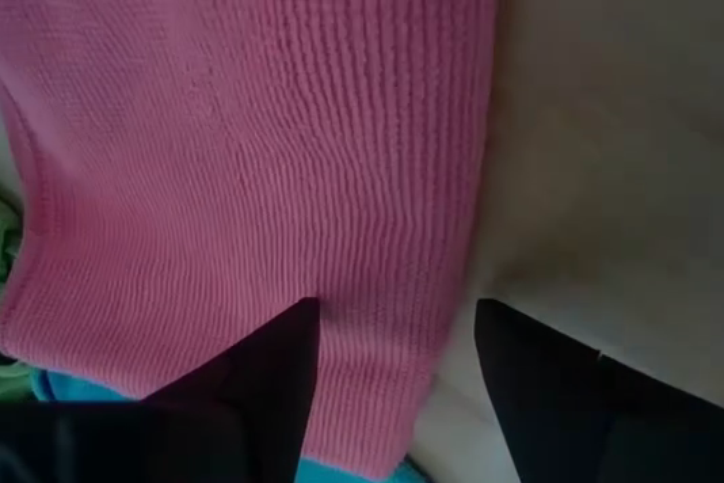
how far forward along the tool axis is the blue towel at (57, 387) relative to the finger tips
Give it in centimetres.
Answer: 5.8 cm
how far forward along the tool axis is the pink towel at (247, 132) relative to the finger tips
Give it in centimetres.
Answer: 0.8 cm
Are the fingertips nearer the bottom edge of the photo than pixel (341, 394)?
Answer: no
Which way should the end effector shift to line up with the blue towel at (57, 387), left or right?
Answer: left
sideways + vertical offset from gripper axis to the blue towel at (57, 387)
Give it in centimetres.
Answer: left: 14.4 cm, down: 6.5 cm
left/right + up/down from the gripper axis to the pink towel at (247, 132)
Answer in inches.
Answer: left: 1.5 in, up: 1.8 in
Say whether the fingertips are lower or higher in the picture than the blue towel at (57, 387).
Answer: higher
